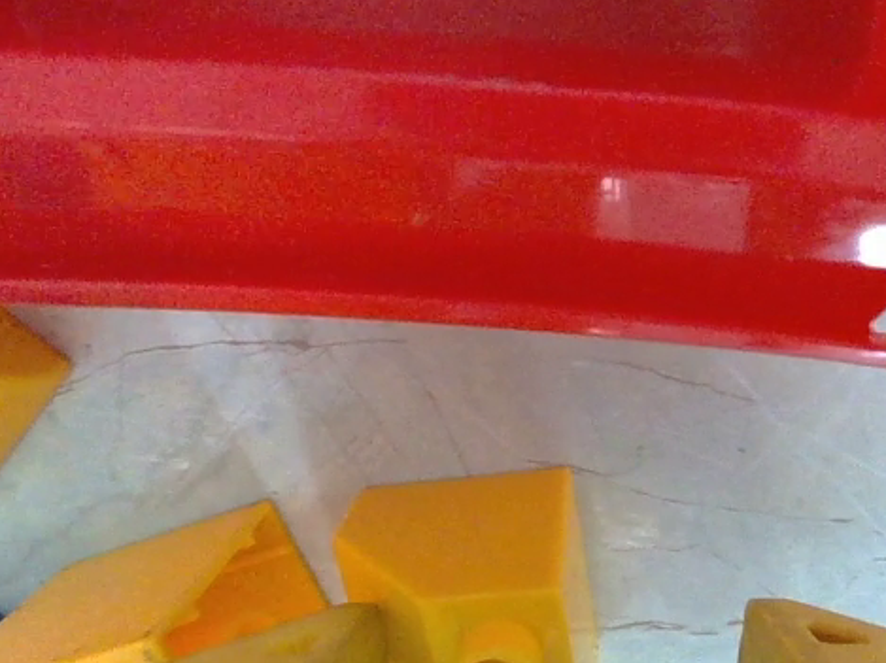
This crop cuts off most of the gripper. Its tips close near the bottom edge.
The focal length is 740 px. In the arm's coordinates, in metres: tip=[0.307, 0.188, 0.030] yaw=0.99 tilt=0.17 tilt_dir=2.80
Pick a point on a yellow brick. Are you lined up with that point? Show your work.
Yellow brick: at (473, 563)
Going straight down, the gripper lands at: (562, 643)
Gap right in the image ~ -0.011 m
Gap up in the image ~ 0.013 m
Image right, in the arm's axes = (cos(yaw), sin(yaw)) = (cos(0.99), sin(0.99)) = (0.549, 0.836)
Image up, in the arm's axes = (-sin(yaw), cos(yaw)) = (-0.836, 0.549)
Move = gap right * image right + gap up * image up = -0.011 * (0.549, 0.836) + 0.013 * (-0.836, 0.549) = (-0.017, -0.002) m
Target = tip + move = (0.307, 0.188) + (-0.017, -0.002) = (0.290, 0.186) m
Distance to move = sqrt((-0.017)**2 + (-0.002)**2) = 0.017 m
Lined up (within 0.02 m)? 0.017 < 0.02, so yes
